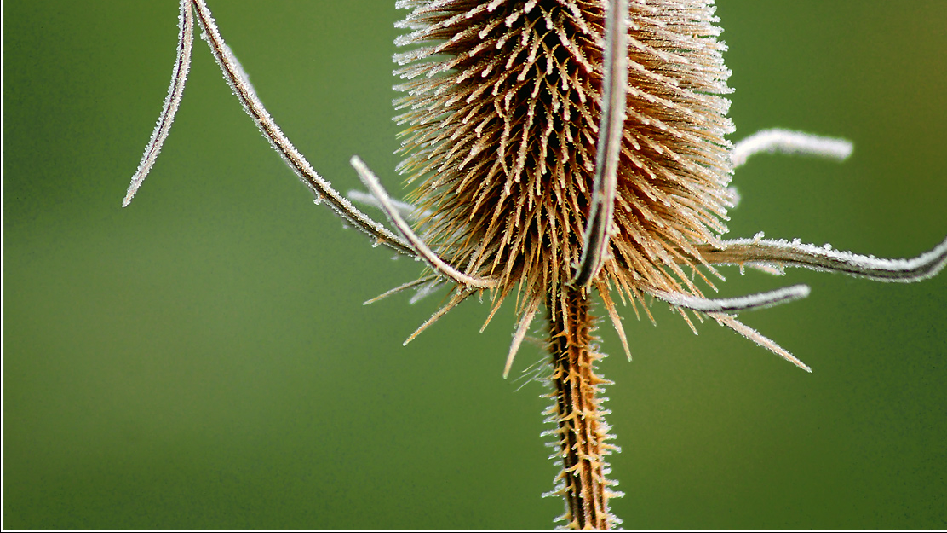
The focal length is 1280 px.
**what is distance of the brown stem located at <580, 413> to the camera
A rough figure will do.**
~16 centimeters

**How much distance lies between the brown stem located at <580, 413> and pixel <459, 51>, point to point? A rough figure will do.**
~5 centimeters

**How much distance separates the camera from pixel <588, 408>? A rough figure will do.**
~16 centimeters

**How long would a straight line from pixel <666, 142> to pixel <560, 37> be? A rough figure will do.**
~2 centimeters

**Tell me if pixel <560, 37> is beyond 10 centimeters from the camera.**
Yes

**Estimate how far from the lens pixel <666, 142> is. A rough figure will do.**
~16 centimeters

